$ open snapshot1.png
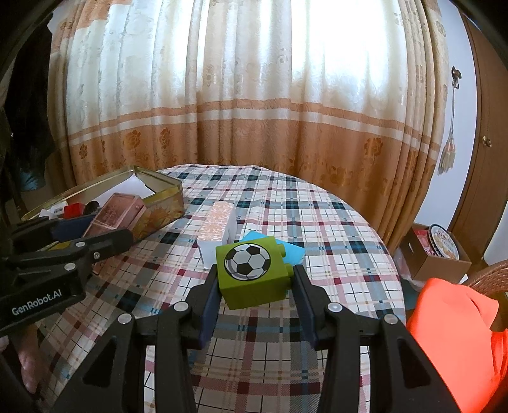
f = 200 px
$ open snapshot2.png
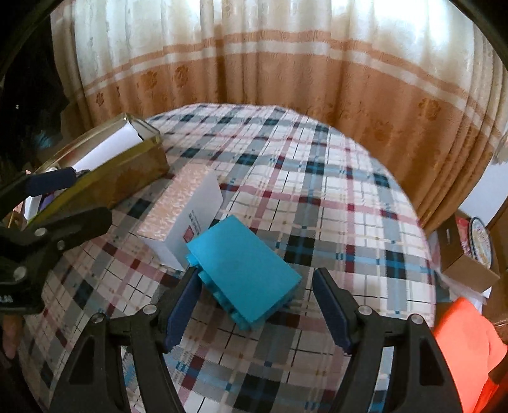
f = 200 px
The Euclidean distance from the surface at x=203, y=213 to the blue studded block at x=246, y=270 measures 6.5 centimeters.
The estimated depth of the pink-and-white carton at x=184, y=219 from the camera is 12.4 centimeters.
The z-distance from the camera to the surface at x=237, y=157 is 23.0 centimeters.
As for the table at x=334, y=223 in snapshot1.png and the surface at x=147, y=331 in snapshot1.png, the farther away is the table at x=334, y=223 in snapshot1.png.
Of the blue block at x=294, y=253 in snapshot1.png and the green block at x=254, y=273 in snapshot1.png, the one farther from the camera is the blue block.
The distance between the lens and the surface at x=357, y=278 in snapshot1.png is 17.9 centimeters.
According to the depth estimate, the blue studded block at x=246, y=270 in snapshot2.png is 10.5 centimeters from the camera.
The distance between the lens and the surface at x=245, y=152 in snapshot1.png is 61.1 centimeters.
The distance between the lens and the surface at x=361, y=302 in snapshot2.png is 11.0 centimeters.
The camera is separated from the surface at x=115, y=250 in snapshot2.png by 14.6 centimeters.
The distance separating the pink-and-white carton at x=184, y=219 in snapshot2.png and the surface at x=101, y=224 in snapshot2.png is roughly 5.6 centimeters.
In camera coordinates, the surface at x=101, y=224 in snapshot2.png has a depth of 8.7 centimeters.
